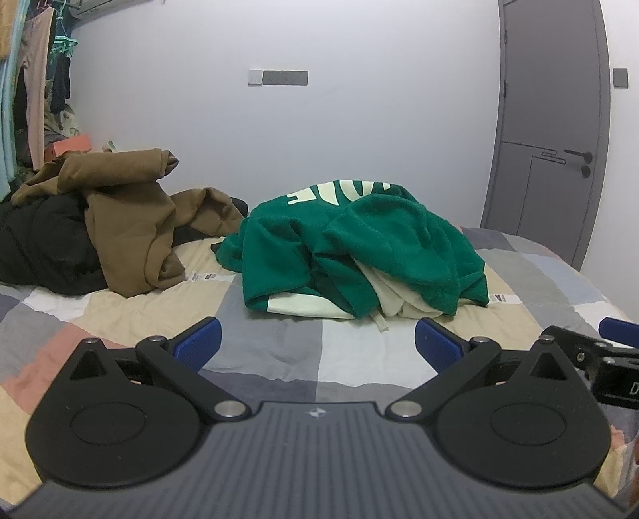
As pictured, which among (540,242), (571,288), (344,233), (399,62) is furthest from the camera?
(399,62)

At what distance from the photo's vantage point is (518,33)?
1.138 metres

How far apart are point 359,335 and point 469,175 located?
5.651 feet

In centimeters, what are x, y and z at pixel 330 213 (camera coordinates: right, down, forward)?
(1.7, -6.4, 48.5)

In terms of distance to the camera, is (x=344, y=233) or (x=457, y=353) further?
(x=344, y=233)

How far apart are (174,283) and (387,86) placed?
5.253 feet

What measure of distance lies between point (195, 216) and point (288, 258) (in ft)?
1.145

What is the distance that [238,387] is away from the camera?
0.301 meters

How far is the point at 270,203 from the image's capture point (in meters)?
0.547

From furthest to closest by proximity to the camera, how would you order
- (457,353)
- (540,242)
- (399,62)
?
(399,62) → (540,242) → (457,353)

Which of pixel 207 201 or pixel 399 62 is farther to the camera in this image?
pixel 399 62

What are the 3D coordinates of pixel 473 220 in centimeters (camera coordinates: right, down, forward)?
(105.6, -21.9, 185.3)

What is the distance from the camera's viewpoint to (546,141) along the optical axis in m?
1.148

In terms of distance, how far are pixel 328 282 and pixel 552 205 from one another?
4.526 feet

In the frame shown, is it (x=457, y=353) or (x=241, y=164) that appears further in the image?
(x=241, y=164)

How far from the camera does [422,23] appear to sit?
1.346 meters

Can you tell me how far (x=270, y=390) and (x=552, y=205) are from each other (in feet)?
5.046

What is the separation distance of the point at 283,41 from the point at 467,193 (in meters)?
1.492

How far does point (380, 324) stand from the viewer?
16.88 inches

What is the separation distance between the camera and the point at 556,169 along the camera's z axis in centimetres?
110.0

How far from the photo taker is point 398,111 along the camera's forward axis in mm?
1584

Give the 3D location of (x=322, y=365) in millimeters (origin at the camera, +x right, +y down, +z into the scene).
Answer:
(4, 138, 349)

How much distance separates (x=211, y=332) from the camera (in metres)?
0.124
